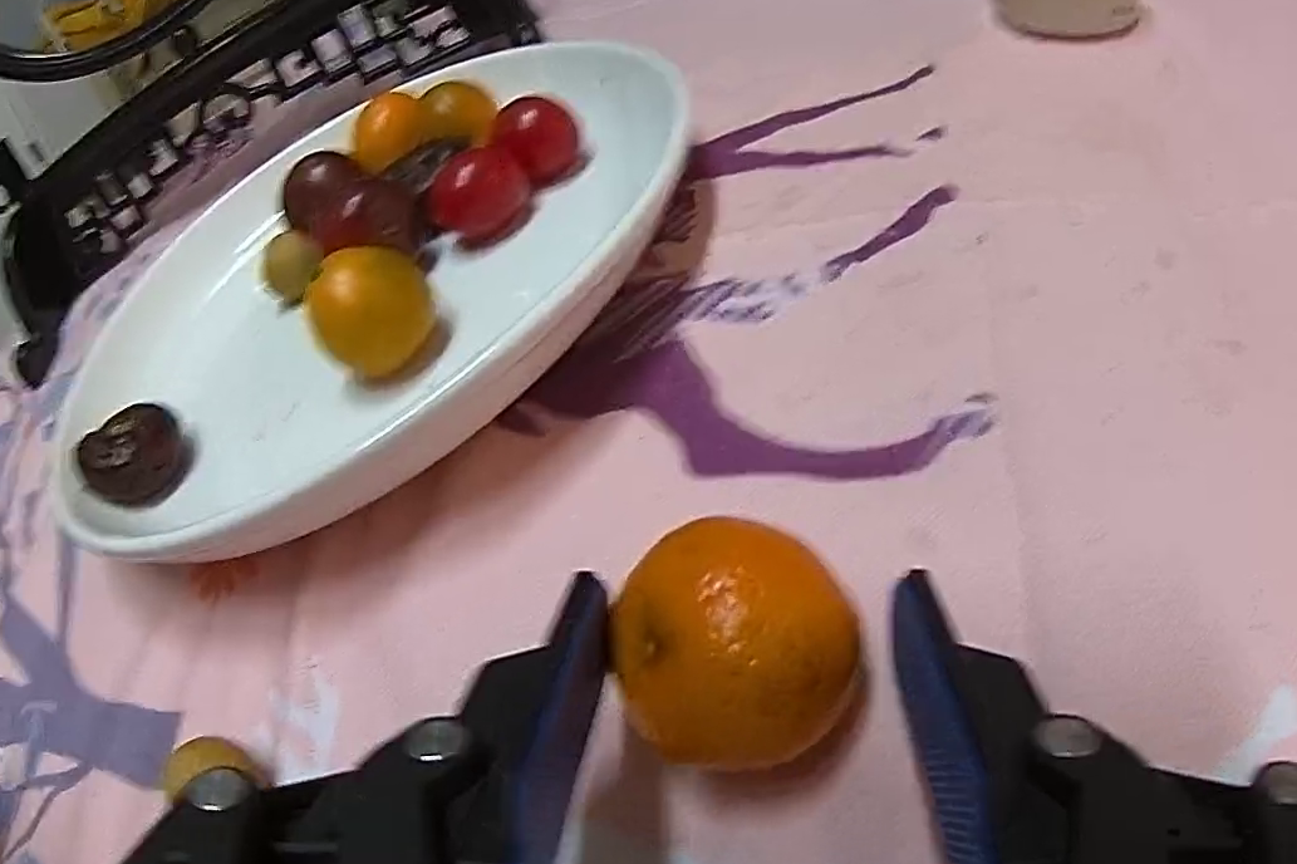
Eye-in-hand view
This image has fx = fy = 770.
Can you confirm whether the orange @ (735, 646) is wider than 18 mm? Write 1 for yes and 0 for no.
1
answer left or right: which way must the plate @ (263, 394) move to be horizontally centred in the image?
Right
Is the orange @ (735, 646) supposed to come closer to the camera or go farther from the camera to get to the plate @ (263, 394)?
Farther
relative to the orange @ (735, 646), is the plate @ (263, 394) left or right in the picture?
Left
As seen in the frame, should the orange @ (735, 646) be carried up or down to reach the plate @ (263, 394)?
Up
